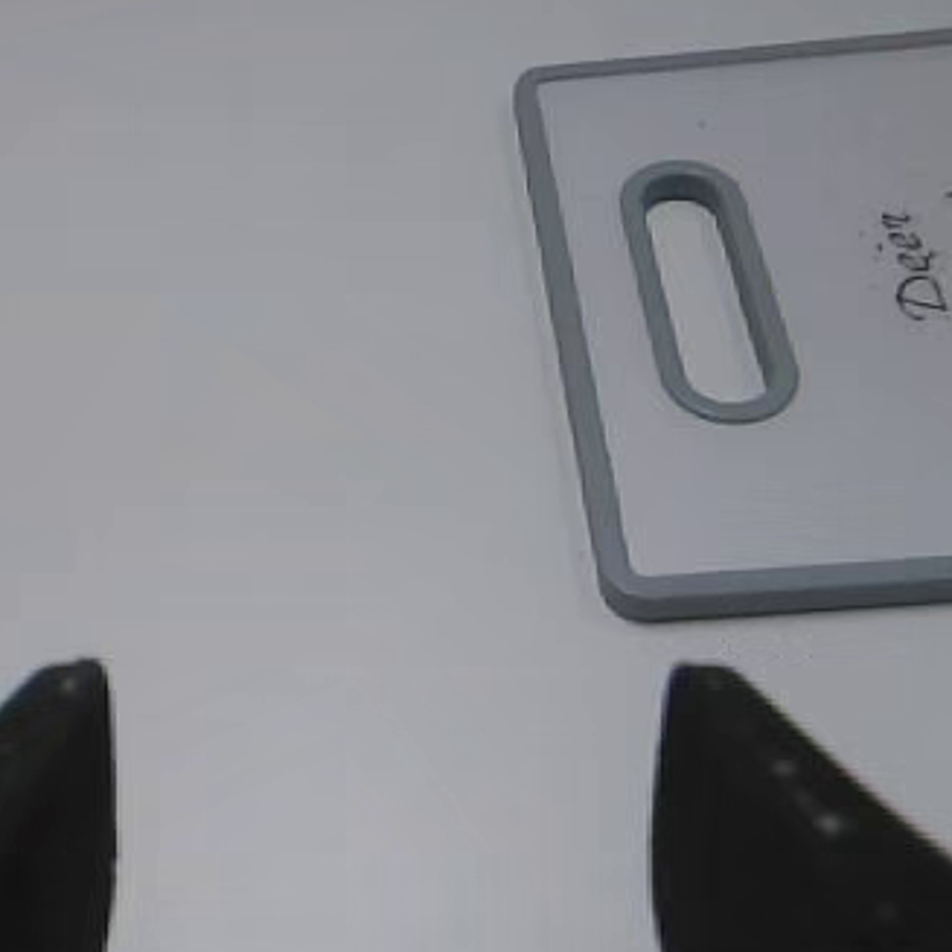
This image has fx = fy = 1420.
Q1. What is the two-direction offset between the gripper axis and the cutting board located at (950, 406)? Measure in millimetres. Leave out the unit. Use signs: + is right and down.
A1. 165, 74

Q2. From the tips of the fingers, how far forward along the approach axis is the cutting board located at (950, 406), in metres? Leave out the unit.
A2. 0.280

